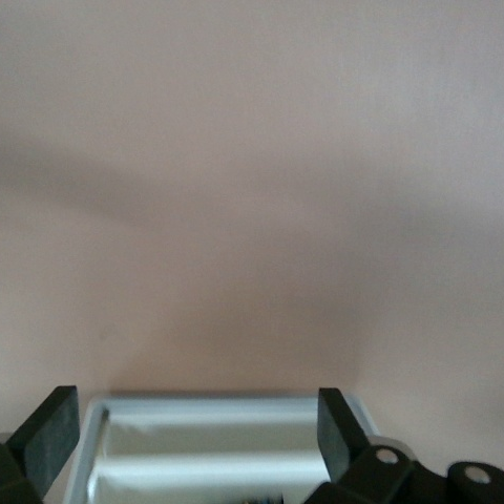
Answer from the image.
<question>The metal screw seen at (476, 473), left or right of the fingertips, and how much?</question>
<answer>Seen from the wrist camera, the metal screw seen at (476, 473) is offset from the fingertips by 7.1 cm to the right.</answer>
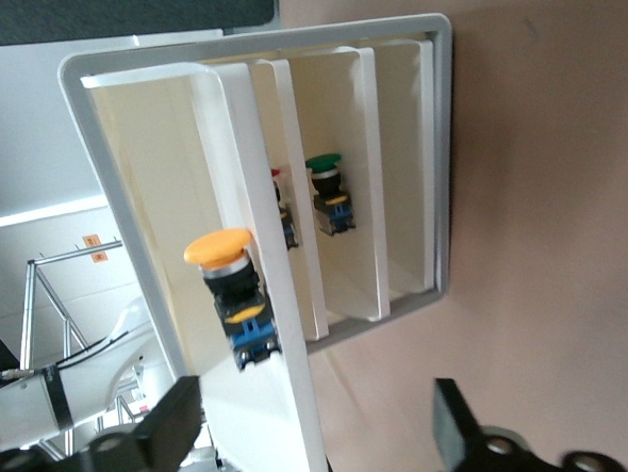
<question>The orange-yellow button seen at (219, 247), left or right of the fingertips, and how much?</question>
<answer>Seen from the wrist camera, the orange-yellow button seen at (219, 247) is offset from the fingertips by 7.5 cm to the left.</answer>
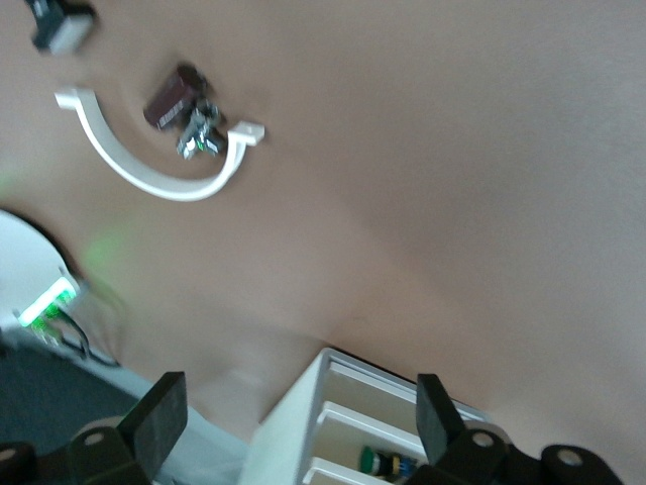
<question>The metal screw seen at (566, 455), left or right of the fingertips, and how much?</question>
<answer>Seen from the wrist camera, the metal screw seen at (566, 455) is offset from the fingertips by 7.0 cm to the right.</answer>
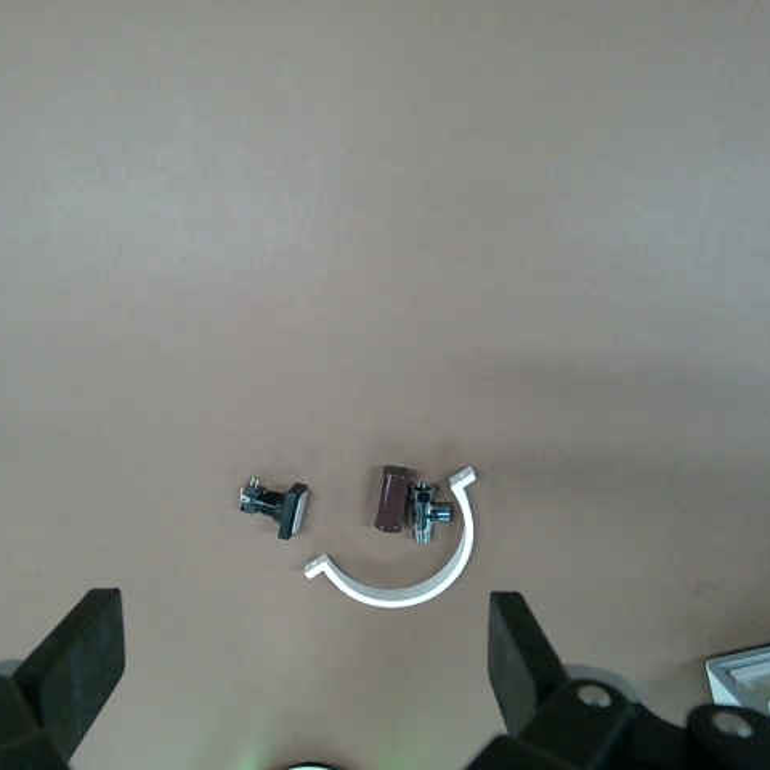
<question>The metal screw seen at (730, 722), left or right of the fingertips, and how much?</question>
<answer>Seen from the wrist camera, the metal screw seen at (730, 722) is offset from the fingertips by 7.1 cm to the right.</answer>
